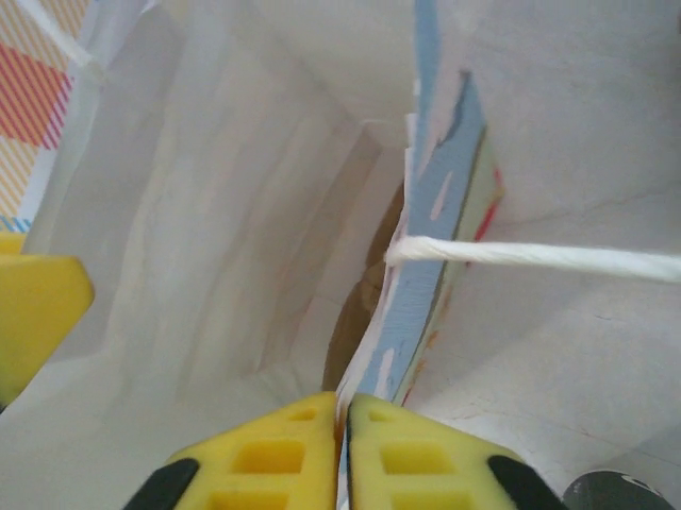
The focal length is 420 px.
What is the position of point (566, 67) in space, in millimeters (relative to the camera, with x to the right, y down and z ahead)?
(172, -141, 308)

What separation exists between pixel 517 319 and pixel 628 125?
15.5 centimetres

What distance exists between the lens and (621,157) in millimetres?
288

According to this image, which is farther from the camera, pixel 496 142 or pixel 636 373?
pixel 496 142

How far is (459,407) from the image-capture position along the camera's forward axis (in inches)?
12.62

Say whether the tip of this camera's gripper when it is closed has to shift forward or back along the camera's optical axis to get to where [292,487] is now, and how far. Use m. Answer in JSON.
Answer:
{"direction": "back", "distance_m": 0.035}

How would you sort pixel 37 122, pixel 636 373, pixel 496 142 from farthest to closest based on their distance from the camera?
pixel 37 122 → pixel 496 142 → pixel 636 373

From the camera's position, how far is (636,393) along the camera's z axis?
27.3cm

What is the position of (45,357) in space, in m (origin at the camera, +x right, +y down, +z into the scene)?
(-0.076, 0.027, 0.108)

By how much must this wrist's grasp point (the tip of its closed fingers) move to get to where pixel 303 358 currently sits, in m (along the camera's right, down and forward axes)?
(-0.030, 0.056, 0.280)

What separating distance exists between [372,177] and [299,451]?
0.311 metres

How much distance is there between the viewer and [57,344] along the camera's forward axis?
11.3cm

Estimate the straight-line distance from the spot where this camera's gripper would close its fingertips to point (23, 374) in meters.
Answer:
0.079

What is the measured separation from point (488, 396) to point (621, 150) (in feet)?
0.656

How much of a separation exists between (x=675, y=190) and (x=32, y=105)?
0.592 metres

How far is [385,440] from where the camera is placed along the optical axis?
0.070 m

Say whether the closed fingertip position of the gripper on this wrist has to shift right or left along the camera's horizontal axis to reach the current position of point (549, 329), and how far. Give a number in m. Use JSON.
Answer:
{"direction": "right", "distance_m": 0.152}

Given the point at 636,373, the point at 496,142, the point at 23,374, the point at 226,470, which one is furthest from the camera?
the point at 496,142

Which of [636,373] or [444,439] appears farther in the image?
[636,373]

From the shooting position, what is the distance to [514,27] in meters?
0.327

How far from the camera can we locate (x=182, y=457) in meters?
0.064

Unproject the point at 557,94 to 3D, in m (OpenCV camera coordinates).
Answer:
(0.165, -0.122, 0.310)

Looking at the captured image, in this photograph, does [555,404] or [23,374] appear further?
[555,404]

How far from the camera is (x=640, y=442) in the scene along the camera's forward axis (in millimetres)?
270

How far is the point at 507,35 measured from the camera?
32.9 centimetres

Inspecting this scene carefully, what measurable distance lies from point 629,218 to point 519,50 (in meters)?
0.152
